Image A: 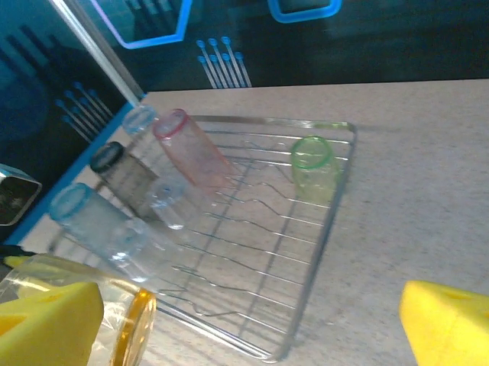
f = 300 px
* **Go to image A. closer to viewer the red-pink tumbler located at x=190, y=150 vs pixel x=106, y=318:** pixel x=106, y=318
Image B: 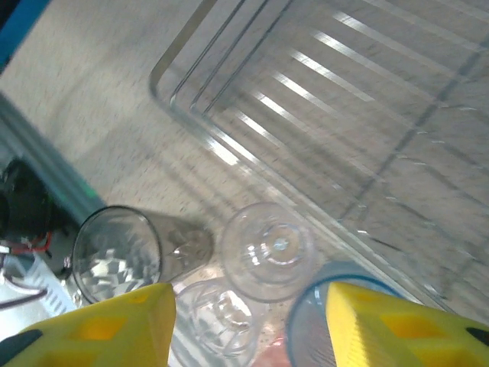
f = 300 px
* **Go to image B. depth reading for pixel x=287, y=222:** 335 millimetres
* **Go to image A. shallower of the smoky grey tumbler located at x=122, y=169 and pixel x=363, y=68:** the smoky grey tumbler located at x=122, y=169
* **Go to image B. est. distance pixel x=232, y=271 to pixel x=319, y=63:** 262 millimetres
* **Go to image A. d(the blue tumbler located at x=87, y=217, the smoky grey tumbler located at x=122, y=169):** 89 millimetres
